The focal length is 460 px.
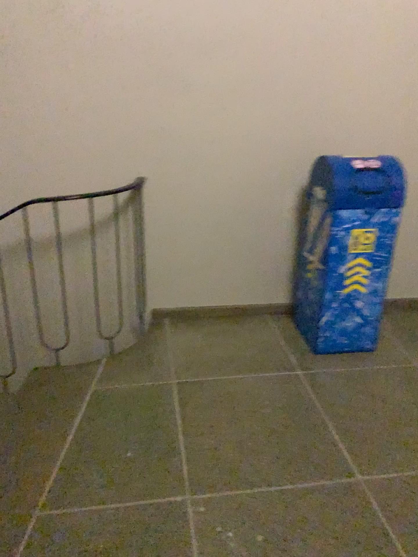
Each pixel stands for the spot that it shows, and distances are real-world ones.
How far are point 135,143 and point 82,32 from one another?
60cm

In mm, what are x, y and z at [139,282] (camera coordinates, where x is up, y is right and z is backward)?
(-66, -431, -2893)

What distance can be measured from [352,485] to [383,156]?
5.61ft

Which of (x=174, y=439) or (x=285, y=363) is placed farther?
(x=285, y=363)

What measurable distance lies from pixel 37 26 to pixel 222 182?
1.25 meters

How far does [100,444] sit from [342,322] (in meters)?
1.44

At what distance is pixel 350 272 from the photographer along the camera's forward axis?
253 cm

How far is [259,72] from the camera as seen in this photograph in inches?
100

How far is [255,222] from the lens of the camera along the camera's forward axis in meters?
2.86

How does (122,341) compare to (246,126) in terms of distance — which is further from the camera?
(122,341)

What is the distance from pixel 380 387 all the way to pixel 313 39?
6.22ft

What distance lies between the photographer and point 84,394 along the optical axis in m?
2.27

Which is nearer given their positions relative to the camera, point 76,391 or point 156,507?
point 156,507

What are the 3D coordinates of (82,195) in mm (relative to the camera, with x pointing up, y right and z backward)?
(384, -629, -2314)

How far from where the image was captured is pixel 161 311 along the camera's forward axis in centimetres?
302

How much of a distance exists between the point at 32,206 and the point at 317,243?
63.0 inches

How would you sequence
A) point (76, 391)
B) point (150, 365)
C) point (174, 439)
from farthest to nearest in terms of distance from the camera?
point (150, 365) → point (76, 391) → point (174, 439)

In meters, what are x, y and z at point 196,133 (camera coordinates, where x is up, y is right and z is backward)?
(0.79, -0.07, -2.62)

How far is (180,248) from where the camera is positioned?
287cm

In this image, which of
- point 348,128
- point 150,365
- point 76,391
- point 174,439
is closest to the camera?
point 174,439

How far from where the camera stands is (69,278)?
9.16ft

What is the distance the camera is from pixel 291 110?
2.65 m

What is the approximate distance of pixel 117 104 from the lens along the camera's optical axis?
2.51 meters
